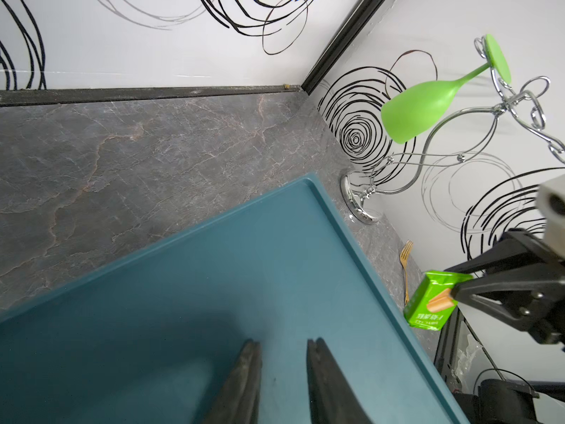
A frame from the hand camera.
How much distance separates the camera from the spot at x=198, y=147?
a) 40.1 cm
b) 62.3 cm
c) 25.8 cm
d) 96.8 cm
a

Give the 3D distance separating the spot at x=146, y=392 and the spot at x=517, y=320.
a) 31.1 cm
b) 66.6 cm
a

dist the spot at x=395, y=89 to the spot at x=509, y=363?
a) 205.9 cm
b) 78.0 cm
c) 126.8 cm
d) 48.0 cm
b

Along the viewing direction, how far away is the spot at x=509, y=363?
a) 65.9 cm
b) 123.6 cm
a

